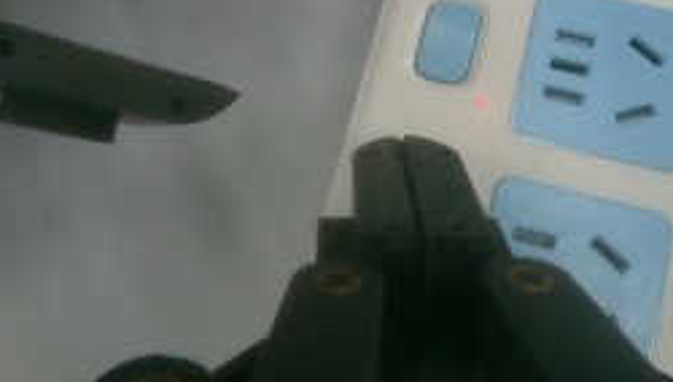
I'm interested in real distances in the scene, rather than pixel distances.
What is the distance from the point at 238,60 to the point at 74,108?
0.215 feet

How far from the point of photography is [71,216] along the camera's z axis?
15.4cm

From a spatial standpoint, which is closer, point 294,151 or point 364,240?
point 364,240

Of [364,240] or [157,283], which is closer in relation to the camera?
[364,240]

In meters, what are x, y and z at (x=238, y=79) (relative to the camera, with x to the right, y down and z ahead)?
(-0.026, -0.030, 0.154)

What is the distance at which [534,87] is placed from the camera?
0.382 feet

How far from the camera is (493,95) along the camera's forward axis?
4.62 inches

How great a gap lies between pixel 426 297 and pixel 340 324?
0.017 metres

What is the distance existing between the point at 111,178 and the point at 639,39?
12.9 centimetres

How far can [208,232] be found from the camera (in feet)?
0.489

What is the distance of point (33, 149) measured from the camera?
157 millimetres

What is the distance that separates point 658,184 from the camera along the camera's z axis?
111mm

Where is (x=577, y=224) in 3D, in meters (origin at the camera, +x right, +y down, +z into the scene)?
(0.046, 0.006, 0.112)

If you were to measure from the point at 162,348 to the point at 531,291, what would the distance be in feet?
0.343

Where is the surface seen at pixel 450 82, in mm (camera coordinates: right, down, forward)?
(24, -23, 119)

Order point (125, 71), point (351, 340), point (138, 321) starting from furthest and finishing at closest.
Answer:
point (138, 321) → point (125, 71) → point (351, 340)

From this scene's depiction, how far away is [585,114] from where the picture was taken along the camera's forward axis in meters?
0.114

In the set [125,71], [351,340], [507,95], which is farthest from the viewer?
[507,95]

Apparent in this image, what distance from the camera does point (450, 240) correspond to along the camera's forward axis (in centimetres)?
7.4

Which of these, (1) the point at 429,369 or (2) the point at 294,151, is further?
(2) the point at 294,151

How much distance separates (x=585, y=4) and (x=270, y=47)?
79 millimetres

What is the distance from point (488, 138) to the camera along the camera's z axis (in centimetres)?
11.6

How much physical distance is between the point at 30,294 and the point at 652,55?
6.14 inches
